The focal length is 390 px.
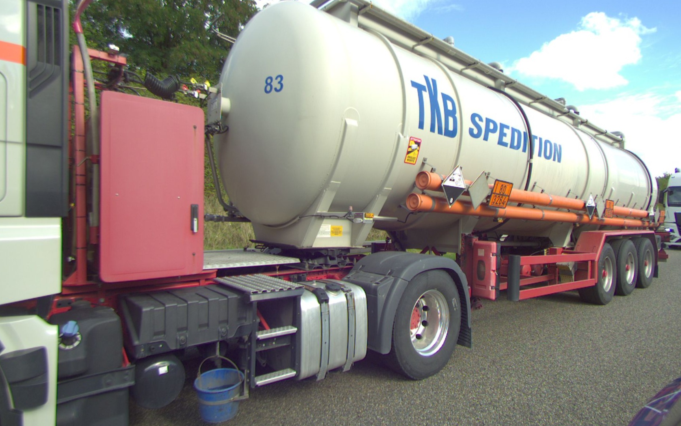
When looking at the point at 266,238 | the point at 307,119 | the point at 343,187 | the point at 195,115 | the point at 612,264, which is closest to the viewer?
the point at 195,115

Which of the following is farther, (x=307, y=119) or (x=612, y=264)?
(x=612, y=264)

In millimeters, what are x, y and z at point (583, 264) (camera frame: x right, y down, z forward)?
(3921, 806, 6307)

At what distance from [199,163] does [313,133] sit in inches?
37.9

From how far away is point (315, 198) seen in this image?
3482mm

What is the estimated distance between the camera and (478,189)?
4.11 m

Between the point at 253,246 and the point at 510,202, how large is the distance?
11.2 feet

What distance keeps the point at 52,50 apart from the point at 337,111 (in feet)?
6.11

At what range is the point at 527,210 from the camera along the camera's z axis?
16.5 ft

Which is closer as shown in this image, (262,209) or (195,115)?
(195,115)

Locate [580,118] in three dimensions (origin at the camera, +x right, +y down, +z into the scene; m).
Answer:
(4.70, -1.77, 7.63)

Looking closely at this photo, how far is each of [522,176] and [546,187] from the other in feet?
2.56

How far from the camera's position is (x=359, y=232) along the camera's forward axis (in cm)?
404

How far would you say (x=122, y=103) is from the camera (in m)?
2.28

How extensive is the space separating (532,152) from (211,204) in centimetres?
440

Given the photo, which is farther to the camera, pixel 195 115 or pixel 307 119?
pixel 307 119

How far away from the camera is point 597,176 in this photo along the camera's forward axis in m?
6.84

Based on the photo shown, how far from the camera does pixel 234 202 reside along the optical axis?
4300mm

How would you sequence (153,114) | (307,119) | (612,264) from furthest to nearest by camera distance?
1. (612,264)
2. (307,119)
3. (153,114)

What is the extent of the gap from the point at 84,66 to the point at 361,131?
6.48 feet

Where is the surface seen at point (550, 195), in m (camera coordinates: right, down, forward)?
(2.83, -0.23, 5.25)

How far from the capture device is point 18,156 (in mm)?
1771

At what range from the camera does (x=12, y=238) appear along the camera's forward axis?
1735 millimetres
